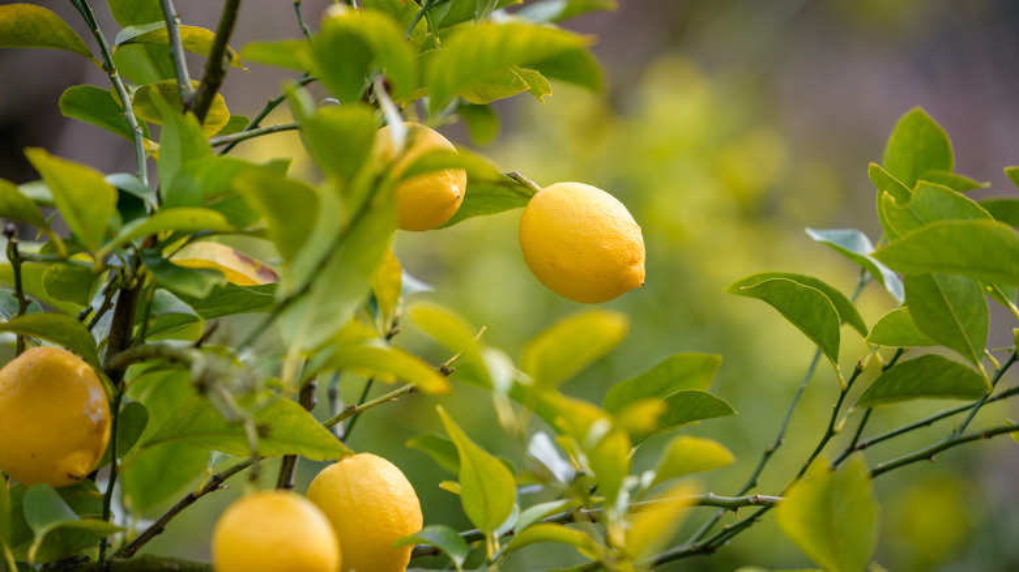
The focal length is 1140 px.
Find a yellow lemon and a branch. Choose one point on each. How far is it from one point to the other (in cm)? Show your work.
Yellow lemon: pixel (582, 243), depth ≈ 61.2 cm
Branch: pixel (596, 513), depth ≈ 59.0 cm
Offset in the image plane ≈ 14.1 cm
Depth offset = 61.2 - 59.0 = 2.2 cm
Total distance = √(offset in the image plane² + depth offset²) = √(14.1² + 2.2²) = 14.3 cm
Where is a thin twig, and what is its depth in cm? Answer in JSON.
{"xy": [251, 133], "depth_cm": 58.9}
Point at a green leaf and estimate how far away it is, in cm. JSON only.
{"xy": [234, 440], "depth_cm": 55.2}
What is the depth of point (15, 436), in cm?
54.5
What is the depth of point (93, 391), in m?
0.55
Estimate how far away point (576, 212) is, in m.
0.61
